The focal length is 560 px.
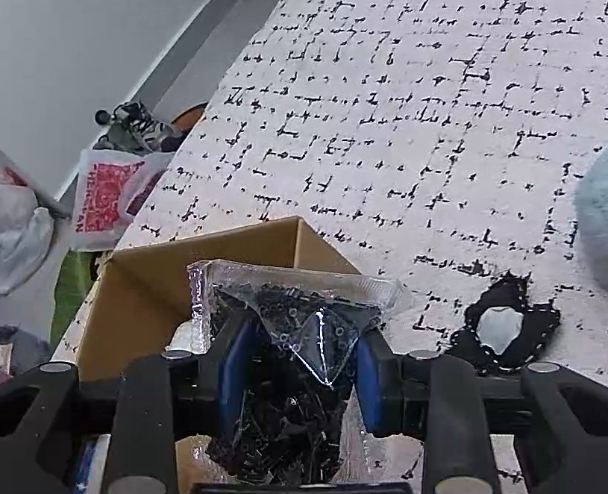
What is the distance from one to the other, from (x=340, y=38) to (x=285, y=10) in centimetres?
10.9

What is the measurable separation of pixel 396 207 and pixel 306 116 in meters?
0.146

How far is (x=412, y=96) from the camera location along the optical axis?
1.387 feet

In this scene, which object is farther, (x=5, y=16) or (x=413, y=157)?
(x=5, y=16)

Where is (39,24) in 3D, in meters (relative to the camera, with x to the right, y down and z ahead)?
(-0.674, -0.549, 1.215)

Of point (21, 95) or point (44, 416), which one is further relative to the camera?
point (21, 95)

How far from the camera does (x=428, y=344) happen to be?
0.319 metres

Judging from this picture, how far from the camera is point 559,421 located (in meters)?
0.072

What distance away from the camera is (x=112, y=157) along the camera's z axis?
4.073ft

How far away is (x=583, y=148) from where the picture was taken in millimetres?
324

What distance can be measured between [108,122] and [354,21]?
1069 mm

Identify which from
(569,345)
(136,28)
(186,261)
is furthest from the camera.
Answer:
(136,28)

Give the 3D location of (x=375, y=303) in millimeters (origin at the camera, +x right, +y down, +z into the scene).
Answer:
(18, 14, 137)

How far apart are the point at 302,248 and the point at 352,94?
229 millimetres

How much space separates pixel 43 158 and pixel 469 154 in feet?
4.111

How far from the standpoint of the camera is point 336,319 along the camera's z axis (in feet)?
0.429

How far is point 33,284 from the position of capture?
1334 mm

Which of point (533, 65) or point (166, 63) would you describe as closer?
point (533, 65)

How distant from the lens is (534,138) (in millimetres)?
348

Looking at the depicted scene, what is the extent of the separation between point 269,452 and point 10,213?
54.17 inches

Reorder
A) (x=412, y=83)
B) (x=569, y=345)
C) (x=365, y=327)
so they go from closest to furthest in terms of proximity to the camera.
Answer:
(x=365, y=327), (x=569, y=345), (x=412, y=83)

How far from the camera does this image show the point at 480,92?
0.391 metres

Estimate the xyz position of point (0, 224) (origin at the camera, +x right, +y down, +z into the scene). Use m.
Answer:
(-0.781, -0.043, 1.285)
